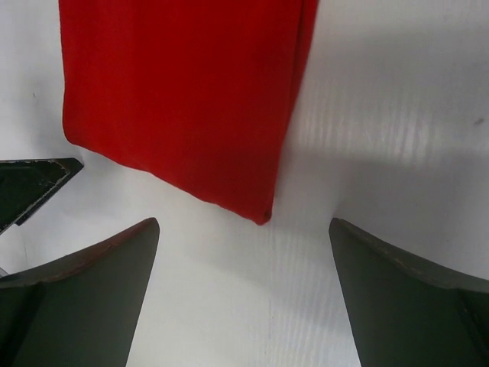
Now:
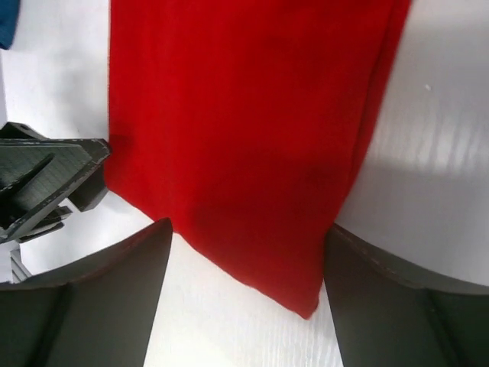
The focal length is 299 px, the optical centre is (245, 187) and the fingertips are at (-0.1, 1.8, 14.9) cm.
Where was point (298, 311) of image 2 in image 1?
[251, 218]
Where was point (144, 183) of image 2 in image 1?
[103, 125]
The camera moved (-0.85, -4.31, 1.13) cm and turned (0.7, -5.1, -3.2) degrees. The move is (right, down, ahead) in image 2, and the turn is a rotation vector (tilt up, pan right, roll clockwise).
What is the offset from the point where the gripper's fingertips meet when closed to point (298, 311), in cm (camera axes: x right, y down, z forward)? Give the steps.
Match in image 1: (251, 218)
Lens distortion: small
With the camera's turn undone = (251, 218) rotated by (-0.7, 5.1, 3.2) degrees = (276, 223)
Parallax in y = 223 - 311 = -88 px
Pixels from centre = 223 - 187 = 36 px
Depth = (focal length * move down - pixels from centre * move ahead) / parallax = (299 * (-4.31) - 36 * 1.13) / (-88) = (-1288.69 - 40.68) / (-88) = -1329.37 / (-88) = 15.1 cm
Right of the camera = (x - centre x) * depth / focal length = (298 - 245) * 15.1 / 299 = 2.7 cm
Down from the camera = (y - centre y) * depth / focal length = (311 - 187) * 15.1 / 299 = 6.3 cm
From the fingertips = (right, down, depth) - fingertips = (2.7, 6.3, 15.1) - (-0.1, 1.8, 14.9) = (2.8, 4.5, 0.2) cm
Between the fingers? no
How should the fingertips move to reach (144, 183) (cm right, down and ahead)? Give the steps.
Match in image 1: (103, 125)
Lens distortion: small
With the camera's turn undone = (103, 125) rotated by (-0.7, 5.1, 3.2) degrees = (138, 124)
Parallax in y = 124 - 183 = -59 px
Pixels from centre = 124 - 187 = -63 px
Depth = (focal length * move down - pixels from centre * move ahead) / parallax = (299 * (-4.31) - (-63) * 1.13) / (-59) = (-1288.69 - (-71.19)) / (-59) = -1217.5 / (-59) = 20.6 cm
Right of the camera = (x - centre x) * depth / focal length = (144 - 245) * 20.6 / 299 = -7.0 cm
Down from the camera = (y - centre y) * depth / focal length = (183 - 187) * 20.6 / 299 = -0.3 cm
From the fingertips = (right, down, depth) - fingertips = (-7.0, -0.3, 20.6) - (-0.1, 1.8, 14.9) = (-6.9, -2.1, 5.7) cm
Between the fingers? no
